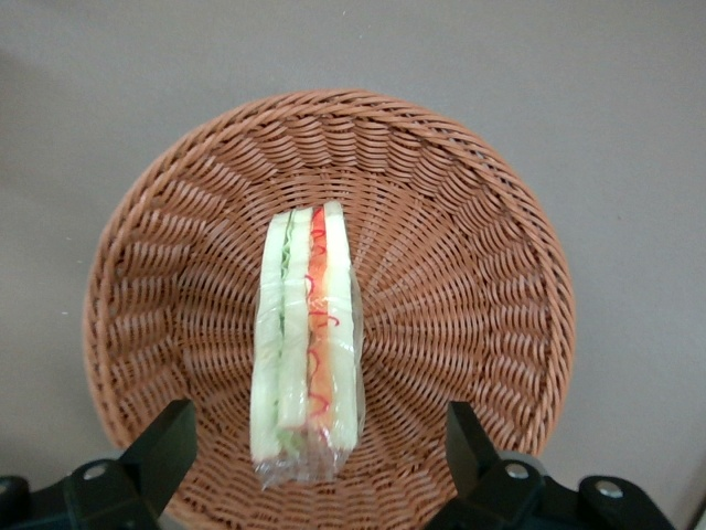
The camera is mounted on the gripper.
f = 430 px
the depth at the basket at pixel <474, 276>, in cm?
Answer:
about 29.7 cm
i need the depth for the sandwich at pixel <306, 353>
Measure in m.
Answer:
about 0.198 m
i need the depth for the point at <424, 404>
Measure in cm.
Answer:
about 30.1 cm
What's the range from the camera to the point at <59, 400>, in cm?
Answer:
about 30.7 cm
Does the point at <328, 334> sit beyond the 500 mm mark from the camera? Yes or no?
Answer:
no
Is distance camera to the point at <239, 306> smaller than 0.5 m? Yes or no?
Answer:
yes
